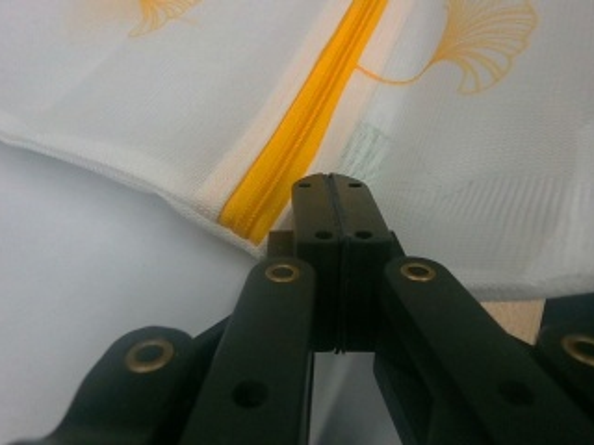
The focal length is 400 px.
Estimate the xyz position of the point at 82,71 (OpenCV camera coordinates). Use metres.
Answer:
(-0.073, -0.051, 0.137)

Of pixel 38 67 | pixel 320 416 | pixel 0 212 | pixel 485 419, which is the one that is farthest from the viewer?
pixel 38 67

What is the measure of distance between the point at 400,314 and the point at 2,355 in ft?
0.315

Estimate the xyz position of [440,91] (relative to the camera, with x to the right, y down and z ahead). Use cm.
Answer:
(4.7, -4.3, 13.2)

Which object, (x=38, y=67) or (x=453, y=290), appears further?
(x=38, y=67)

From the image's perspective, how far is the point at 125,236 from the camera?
113 millimetres

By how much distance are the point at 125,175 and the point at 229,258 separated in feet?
0.122

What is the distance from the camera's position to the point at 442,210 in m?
0.101

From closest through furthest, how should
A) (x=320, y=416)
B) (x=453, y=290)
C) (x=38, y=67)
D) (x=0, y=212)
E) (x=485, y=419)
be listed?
(x=485, y=419) → (x=453, y=290) → (x=320, y=416) → (x=0, y=212) → (x=38, y=67)

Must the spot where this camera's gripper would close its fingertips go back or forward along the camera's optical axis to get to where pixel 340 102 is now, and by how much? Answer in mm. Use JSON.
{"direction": "forward", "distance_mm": 22}

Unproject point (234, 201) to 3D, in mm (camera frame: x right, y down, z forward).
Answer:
(-16, -6, 106)

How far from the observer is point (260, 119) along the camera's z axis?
0.122 metres

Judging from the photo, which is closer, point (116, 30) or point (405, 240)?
point (405, 240)

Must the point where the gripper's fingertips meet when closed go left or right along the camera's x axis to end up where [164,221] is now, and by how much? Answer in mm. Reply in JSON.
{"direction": "left", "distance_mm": 44}

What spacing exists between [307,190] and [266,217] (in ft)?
0.055

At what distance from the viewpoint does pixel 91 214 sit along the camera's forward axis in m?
0.117

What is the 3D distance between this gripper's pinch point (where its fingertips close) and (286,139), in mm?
24

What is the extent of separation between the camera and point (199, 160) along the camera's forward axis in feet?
0.370

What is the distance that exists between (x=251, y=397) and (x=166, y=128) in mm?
91

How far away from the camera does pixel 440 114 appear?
128mm

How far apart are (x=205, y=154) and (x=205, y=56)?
45 millimetres

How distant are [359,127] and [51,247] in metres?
0.097

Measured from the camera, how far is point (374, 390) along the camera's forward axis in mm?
92

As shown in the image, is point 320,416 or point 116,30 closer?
point 320,416

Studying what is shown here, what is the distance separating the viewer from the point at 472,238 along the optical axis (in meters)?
0.097

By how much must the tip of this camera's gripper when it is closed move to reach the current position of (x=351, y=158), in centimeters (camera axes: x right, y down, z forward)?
(1.1, -1.5, 1.4)

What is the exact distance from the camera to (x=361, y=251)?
0.255 feet
